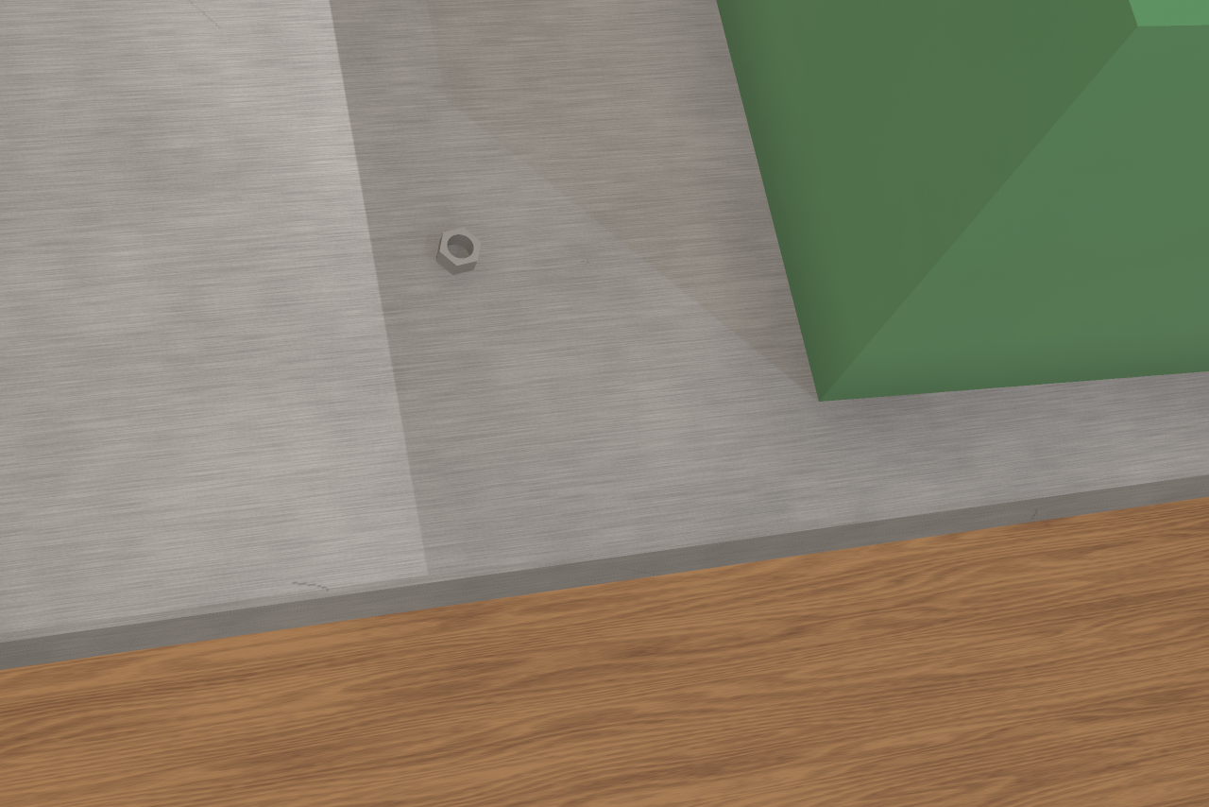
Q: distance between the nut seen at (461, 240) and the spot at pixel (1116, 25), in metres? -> 0.246 m or so.
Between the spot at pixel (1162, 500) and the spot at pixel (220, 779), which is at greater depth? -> the spot at pixel (220, 779)
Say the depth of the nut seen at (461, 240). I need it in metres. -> Around 0.680 m.
